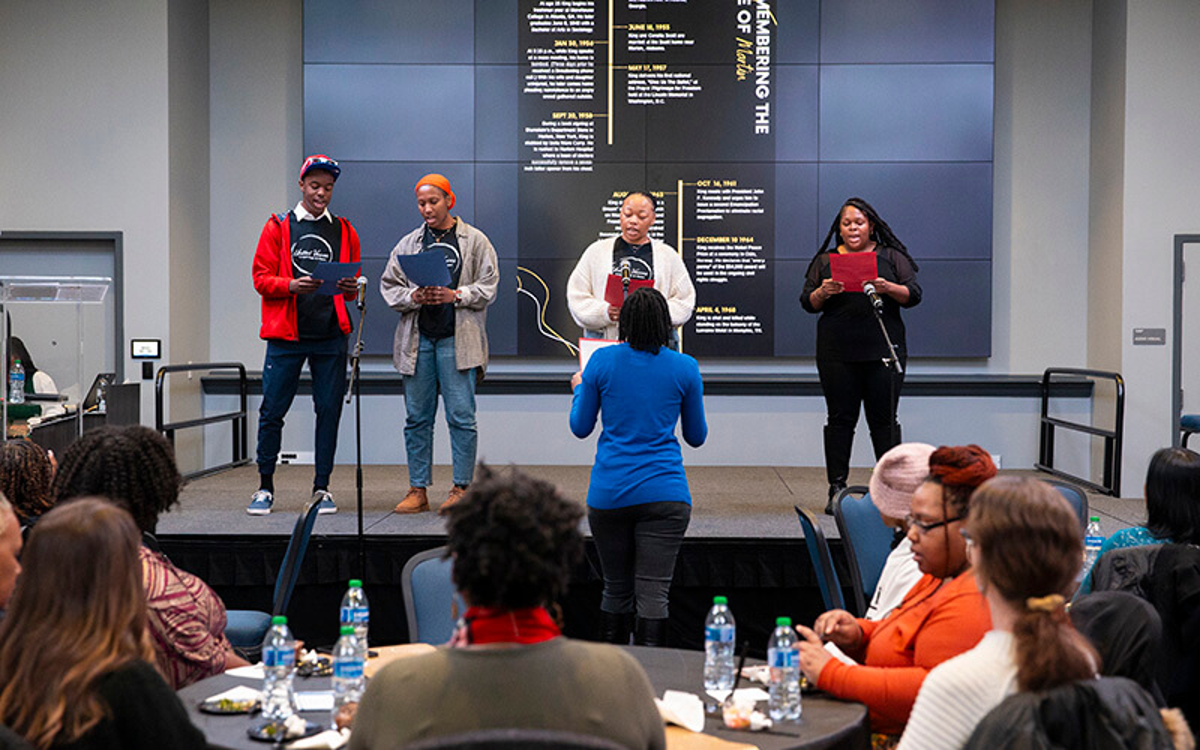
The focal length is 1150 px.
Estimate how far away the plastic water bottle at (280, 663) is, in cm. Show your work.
Edge pixels: (280, 615), (276, 722)
Real size: about 22.0 cm
Size in pixels = sqrt((280 - 276)^2 + (722 - 615)^2) = 107 px
Distance from the camera = focal length * real size / size in pixels = 1150 * 22.0 / 107 = 236.4 cm
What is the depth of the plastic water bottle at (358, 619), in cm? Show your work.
Edge pixels: (361, 580), (361, 649)
Real size: about 16.4 cm
Size in pixels = 649 - 580 = 69 px
Distance from the camera = focal length * real size / size in pixels = 1150 * 16.4 / 69 = 273.3 cm
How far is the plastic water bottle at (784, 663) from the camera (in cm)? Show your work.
Edge pixels: (783, 617), (785, 722)
Real size: about 21.9 cm
Size in pixels = sqrt((785 - 783)^2 + (722 - 617)^2) = 105 px
Distance from the camera = focal length * real size / size in pixels = 1150 * 21.9 / 105 = 239.9 cm
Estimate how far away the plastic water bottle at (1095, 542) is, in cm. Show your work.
Edge pixels: (1095, 516), (1084, 577)
Real size: about 23.0 cm
Size in pixels = sqrt((1095 - 1084)^2 + (577 - 516)^2) = 62 px
Distance from the camera = focal length * real size / size in pixels = 1150 * 23.0 / 62 = 426.6 cm
